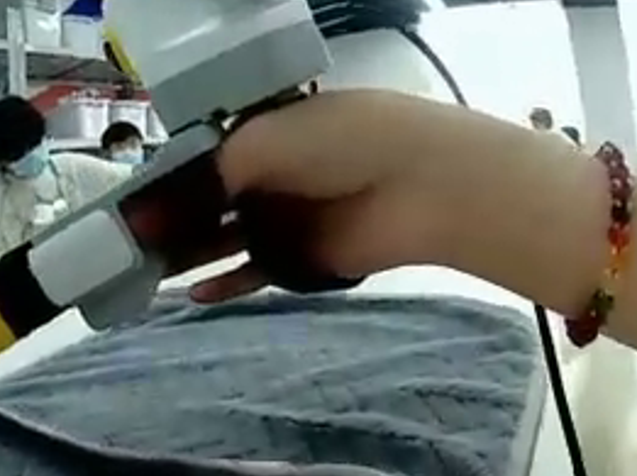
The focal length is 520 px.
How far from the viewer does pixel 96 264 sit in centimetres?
17.3

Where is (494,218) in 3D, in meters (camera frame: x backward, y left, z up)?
(-0.156, -0.055, 0.007)

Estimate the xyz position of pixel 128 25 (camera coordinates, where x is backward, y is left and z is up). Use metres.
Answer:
(-0.152, 0.060, 0.071)

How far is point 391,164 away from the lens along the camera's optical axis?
15.9 centimetres

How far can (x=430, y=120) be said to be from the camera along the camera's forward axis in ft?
0.517

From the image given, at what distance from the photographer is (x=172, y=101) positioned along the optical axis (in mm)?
160

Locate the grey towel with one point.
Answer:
(223, 428)

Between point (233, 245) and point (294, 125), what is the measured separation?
5.4cm

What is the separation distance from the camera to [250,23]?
159mm

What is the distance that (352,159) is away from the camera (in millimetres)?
158

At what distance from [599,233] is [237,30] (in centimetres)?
13.3

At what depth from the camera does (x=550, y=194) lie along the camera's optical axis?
0.153m

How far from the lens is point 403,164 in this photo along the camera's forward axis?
15.8 cm

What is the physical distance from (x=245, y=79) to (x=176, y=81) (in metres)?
0.022

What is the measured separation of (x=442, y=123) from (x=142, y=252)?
0.370 feet
